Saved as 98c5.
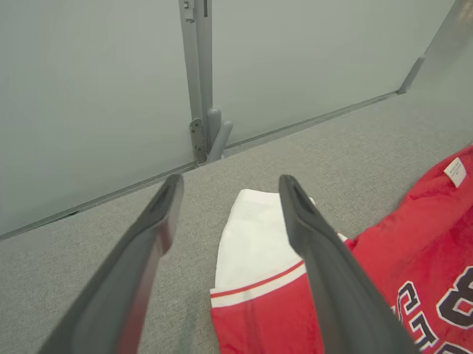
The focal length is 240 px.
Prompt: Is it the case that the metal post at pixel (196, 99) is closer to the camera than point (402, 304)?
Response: No

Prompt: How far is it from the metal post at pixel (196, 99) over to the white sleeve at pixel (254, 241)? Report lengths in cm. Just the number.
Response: 41.2

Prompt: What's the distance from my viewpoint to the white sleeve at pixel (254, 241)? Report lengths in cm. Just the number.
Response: 27.8

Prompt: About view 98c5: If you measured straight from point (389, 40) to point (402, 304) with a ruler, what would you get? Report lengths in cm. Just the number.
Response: 83.7

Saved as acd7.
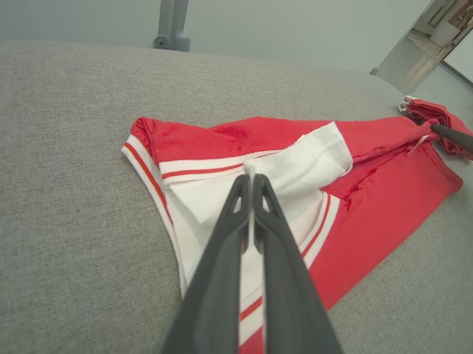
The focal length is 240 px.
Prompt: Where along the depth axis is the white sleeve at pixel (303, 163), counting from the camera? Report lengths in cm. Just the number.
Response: 16.1

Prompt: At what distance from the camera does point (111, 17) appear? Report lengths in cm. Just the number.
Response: 50.7

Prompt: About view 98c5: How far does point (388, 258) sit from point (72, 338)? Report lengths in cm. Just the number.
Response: 30.3

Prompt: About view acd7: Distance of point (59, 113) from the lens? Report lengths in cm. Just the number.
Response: 19.4

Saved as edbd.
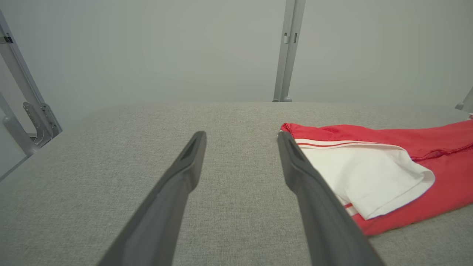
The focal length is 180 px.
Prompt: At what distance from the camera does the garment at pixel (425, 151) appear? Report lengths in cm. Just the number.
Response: 28.3

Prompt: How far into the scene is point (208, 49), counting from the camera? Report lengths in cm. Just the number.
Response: 67.7

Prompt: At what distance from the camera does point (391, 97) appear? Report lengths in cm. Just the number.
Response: 83.9

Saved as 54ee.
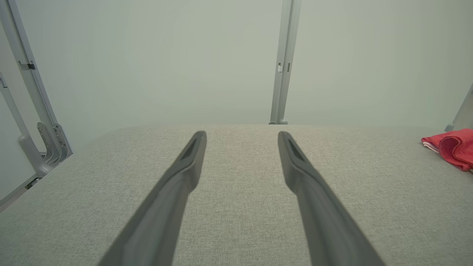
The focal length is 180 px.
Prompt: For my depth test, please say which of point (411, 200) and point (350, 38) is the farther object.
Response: point (350, 38)

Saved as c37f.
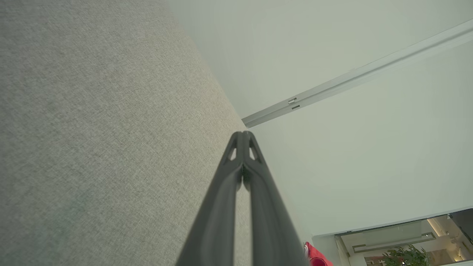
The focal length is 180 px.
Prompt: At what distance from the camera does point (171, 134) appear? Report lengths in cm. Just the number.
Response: 23.2

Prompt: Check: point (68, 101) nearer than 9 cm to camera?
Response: No

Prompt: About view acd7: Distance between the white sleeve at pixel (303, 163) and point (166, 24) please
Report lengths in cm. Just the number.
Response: 58.6

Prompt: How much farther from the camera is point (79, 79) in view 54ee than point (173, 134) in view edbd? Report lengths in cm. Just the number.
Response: 40.1

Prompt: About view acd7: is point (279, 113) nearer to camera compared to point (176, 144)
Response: No

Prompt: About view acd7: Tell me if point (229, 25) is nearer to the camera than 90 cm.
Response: Yes

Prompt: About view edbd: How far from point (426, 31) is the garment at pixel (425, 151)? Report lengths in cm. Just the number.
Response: 74.9

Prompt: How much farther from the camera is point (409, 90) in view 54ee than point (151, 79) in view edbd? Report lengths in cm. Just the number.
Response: 11.3

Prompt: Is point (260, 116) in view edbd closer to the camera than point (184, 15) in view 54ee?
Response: Yes

